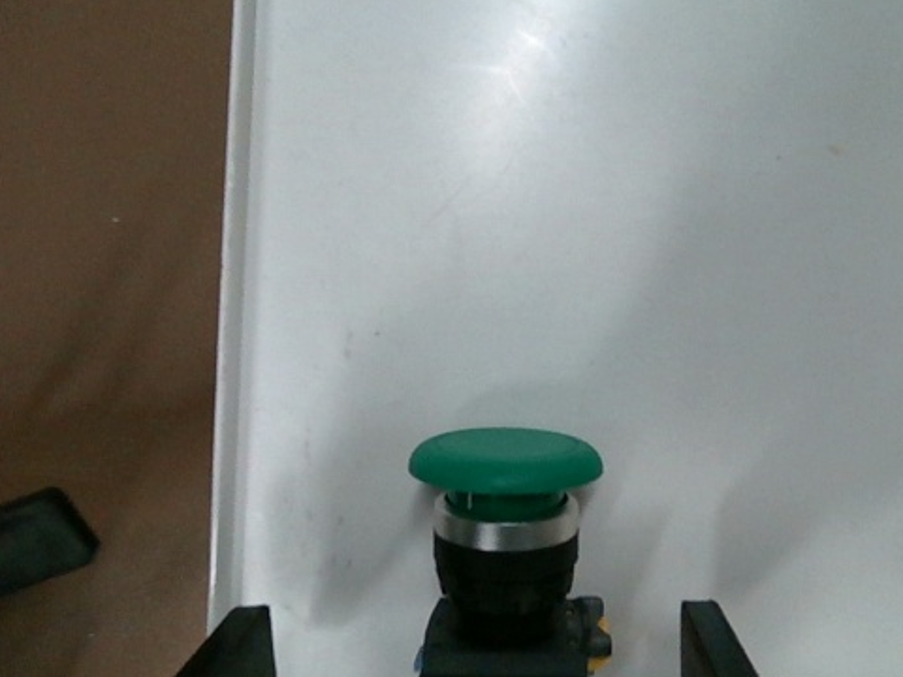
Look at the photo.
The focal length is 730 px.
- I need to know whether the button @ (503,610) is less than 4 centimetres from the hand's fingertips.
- yes
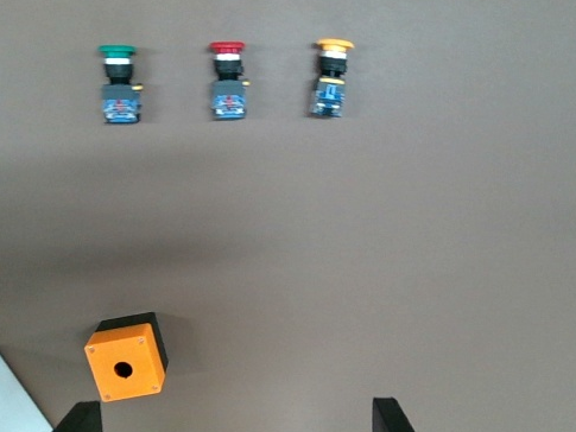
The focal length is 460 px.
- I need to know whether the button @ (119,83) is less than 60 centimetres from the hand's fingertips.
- yes
